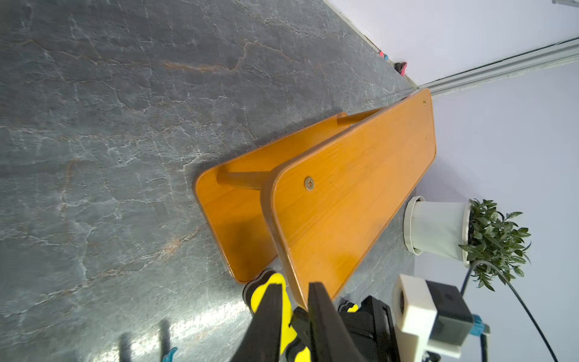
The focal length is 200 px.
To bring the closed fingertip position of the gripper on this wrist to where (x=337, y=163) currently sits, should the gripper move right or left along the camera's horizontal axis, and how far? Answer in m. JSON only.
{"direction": "right", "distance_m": 0.032}

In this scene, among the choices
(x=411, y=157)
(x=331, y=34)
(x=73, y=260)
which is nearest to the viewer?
(x=73, y=260)

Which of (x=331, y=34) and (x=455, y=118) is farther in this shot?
(x=455, y=118)

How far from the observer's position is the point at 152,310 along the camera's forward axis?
0.626 feet

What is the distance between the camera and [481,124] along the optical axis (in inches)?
23.58

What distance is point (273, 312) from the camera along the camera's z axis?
7.1 cm

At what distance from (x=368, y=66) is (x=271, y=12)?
0.260m

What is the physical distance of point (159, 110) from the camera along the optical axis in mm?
194

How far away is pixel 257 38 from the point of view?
265mm

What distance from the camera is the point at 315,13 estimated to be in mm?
336

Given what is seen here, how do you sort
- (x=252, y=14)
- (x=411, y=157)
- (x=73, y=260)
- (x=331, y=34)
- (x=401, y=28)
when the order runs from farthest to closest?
(x=401, y=28)
(x=331, y=34)
(x=252, y=14)
(x=411, y=157)
(x=73, y=260)

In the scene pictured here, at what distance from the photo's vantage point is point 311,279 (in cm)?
12.6

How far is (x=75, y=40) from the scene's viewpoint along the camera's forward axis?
15.8cm

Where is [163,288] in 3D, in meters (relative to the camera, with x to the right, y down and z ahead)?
(-0.124, 0.100, 0.196)

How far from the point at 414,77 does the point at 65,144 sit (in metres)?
0.798

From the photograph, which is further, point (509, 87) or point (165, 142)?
point (509, 87)

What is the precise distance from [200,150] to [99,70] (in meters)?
0.097

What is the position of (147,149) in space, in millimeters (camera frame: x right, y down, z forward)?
(-133, -26, 188)

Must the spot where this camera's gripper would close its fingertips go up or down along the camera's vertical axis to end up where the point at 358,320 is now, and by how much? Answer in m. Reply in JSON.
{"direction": "down", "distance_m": 0.074}

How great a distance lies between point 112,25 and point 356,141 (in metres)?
0.224

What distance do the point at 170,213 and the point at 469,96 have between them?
83.0cm

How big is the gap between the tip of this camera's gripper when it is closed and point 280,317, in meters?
0.023

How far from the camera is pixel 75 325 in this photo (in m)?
0.159

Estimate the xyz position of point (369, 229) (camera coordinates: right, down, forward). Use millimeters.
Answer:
(65, 39, 170)

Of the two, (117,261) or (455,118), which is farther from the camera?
(455,118)

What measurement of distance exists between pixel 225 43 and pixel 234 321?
0.307m

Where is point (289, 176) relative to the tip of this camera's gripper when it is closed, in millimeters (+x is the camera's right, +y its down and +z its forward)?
(-1, -52, 19)
